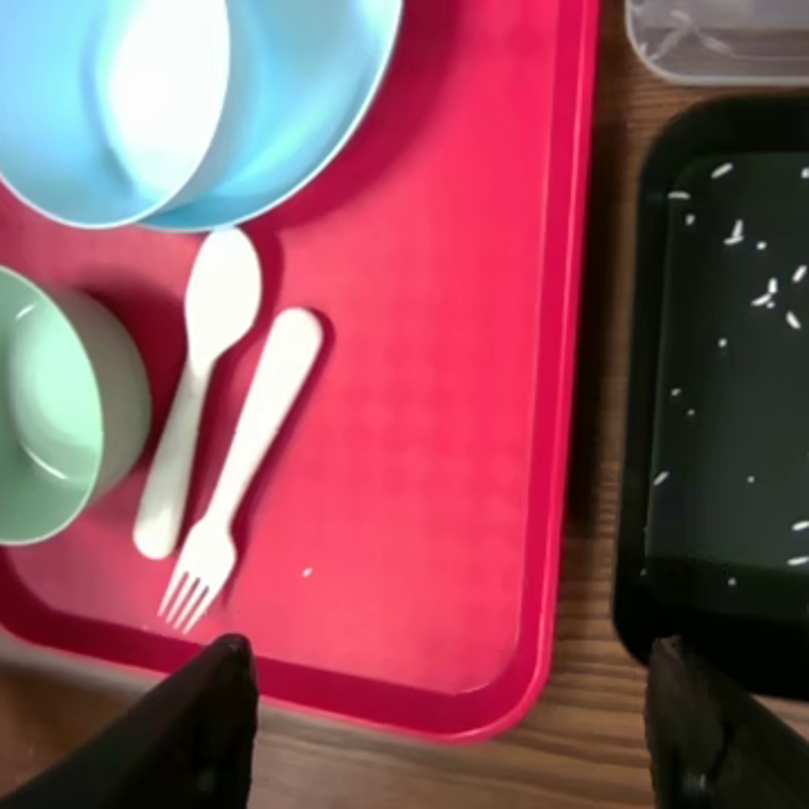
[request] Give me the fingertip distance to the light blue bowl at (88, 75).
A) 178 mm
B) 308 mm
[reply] B
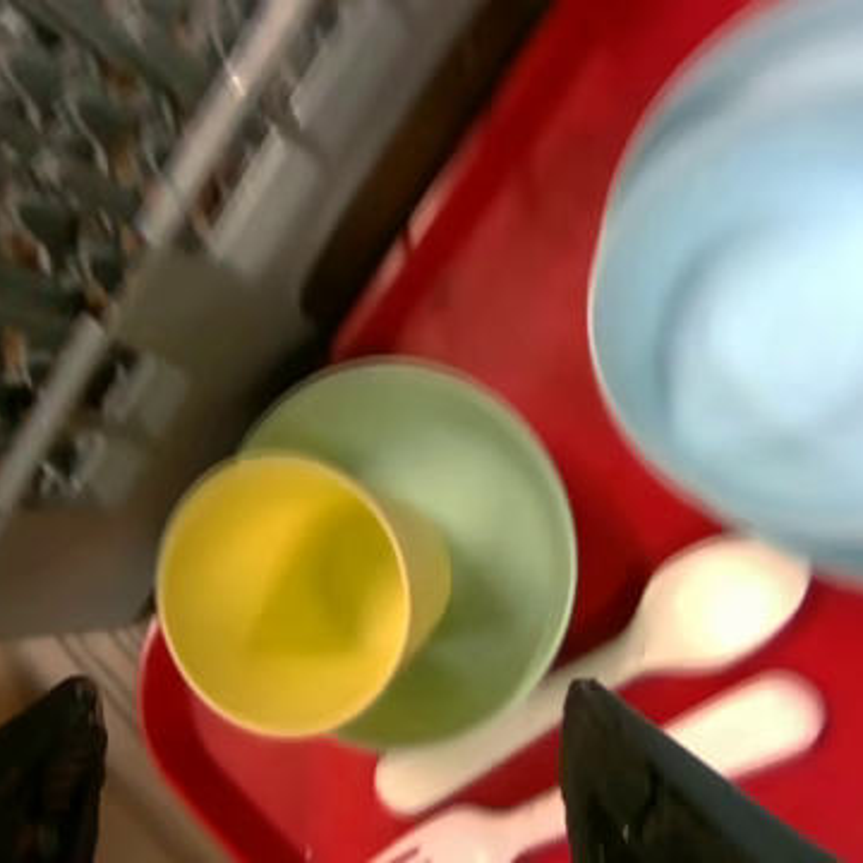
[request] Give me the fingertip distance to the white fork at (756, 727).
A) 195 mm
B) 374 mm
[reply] A
